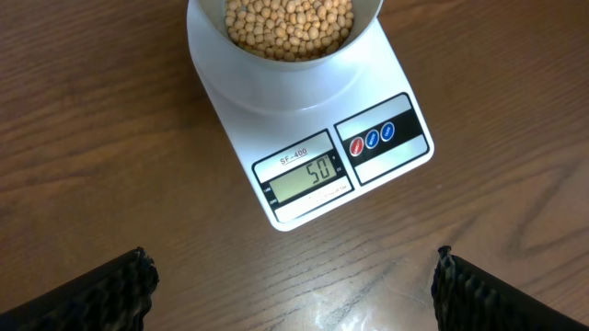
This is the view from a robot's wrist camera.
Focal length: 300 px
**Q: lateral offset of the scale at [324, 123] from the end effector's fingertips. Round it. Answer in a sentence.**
The arm's lateral step to align the jaws with the scale is 1 inch right.

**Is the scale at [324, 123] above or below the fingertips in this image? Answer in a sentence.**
The scale at [324, 123] appears above the fingertips in the image.

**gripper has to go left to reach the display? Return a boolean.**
false

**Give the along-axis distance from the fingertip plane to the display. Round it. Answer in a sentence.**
The axial distance from the jaws to the display is 6 inches.

